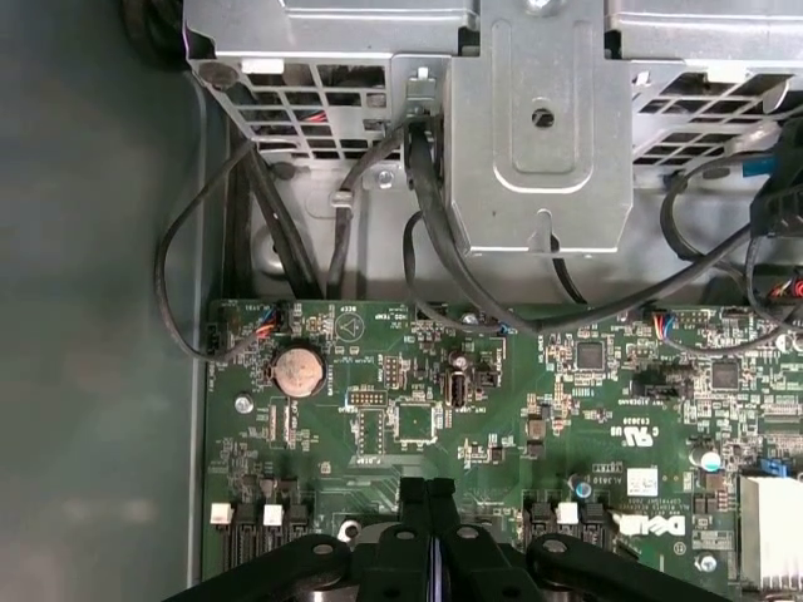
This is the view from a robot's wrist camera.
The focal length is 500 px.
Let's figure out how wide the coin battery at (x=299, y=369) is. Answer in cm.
2.2 centimeters.
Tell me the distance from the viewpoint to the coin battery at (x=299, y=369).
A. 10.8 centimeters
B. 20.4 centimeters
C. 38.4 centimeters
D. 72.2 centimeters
B
